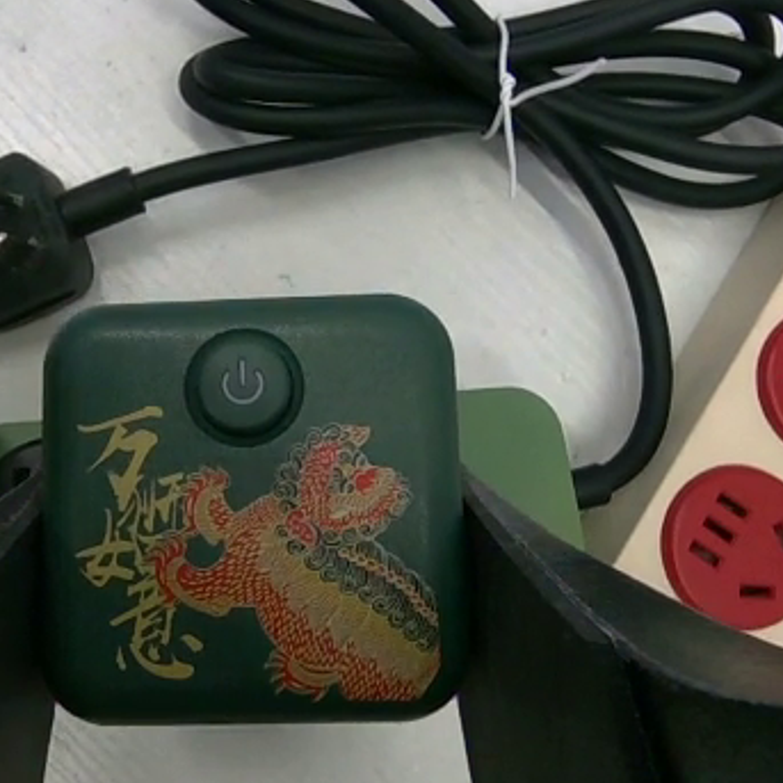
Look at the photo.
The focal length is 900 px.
> Left or right: which direction should I push the dark green cube at 254,564 to widen its gap from the photo's centre line?
left
> To move the dark green cube at 254,564 farther from the middle of the picture, which way would it have to go, left or right?
left
